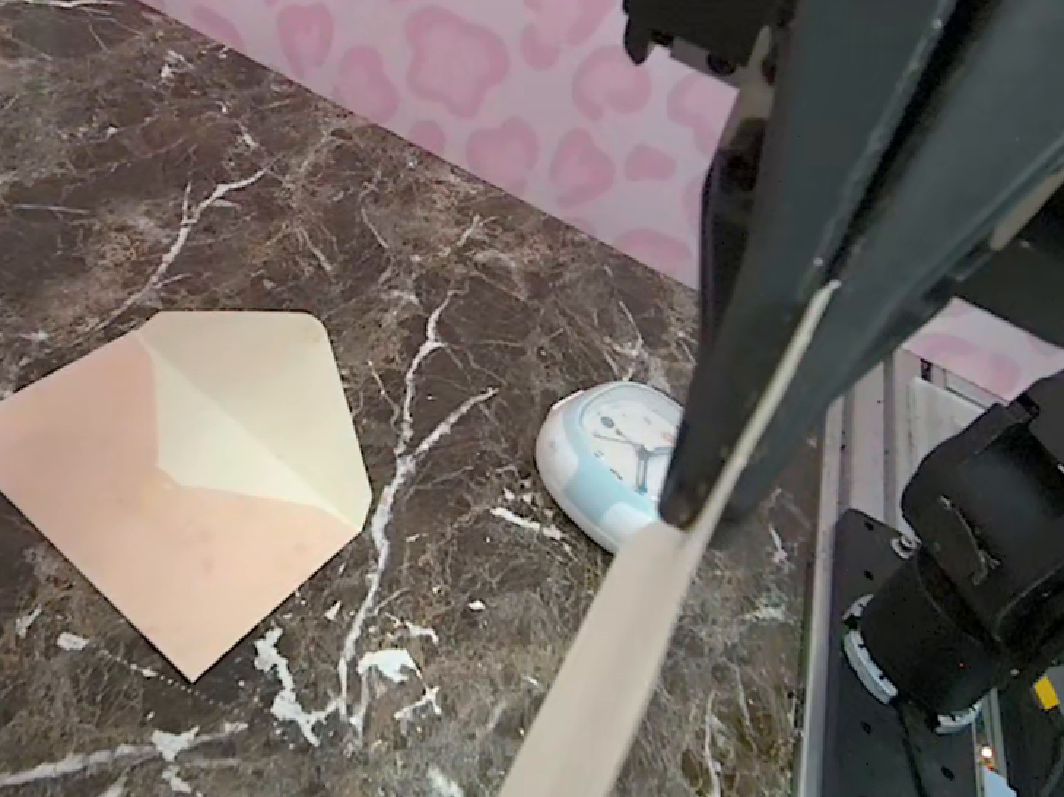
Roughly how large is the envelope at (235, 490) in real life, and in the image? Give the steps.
True size ≈ 15.9 cm
Edges: (104, 347), (311, 573)
Size in pixels = √((311 - 104)² + (573 - 347)²) = 306 px
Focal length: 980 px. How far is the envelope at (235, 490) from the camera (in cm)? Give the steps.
Distance = focal length · true size / size in pixels = 980 · 15.9 / 306 = 50.9 cm
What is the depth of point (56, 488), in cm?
44.1
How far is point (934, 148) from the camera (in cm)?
12.0
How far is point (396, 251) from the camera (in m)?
0.650
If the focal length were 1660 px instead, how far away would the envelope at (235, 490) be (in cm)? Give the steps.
Distance = focal length · true size / size in pixels = 1660 · 15.9 / 306 = 86.3 cm
